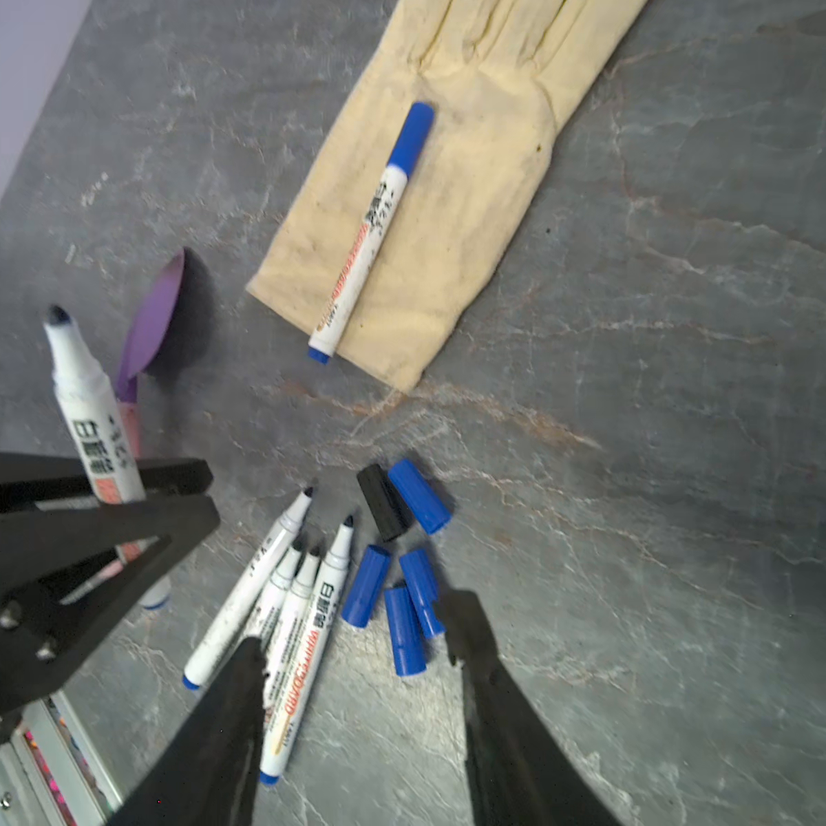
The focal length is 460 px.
- Need the left-right offset of the blue pen cap located at <416, 566> wrt the fingertips.
- right: 1.0 inches
- Need the left-right offset of the purple trowel wrt the fingertips.
- left: 5.2 inches
- Forward distance along the approach axis, fingertips to the blue pen cap located at <416, 566>?
- 3.7 inches
- Along the approach vector, what's the offset from the TCP to the purple trowel?
- 8.9 inches
